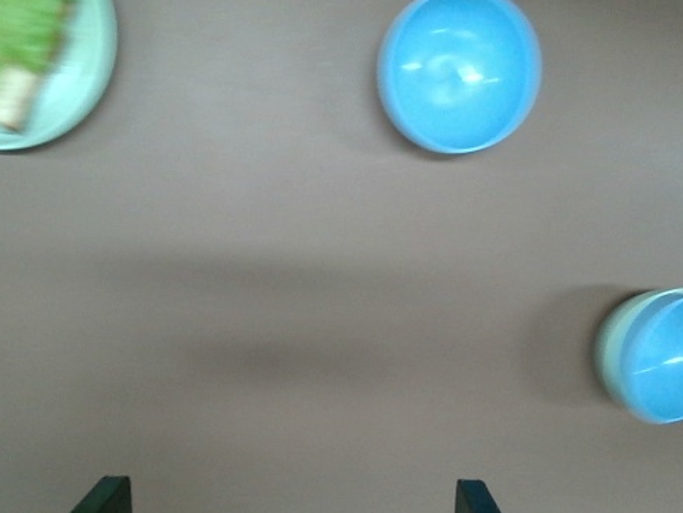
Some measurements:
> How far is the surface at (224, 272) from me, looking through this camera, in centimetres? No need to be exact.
around 52 cm
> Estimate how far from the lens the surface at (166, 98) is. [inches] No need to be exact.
around 19 in
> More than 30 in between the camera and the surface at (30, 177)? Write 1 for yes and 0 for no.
0
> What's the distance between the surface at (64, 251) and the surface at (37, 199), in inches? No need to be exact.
around 2 in
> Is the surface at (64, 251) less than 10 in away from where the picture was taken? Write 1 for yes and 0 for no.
0
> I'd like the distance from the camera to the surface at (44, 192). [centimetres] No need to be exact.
around 49 cm
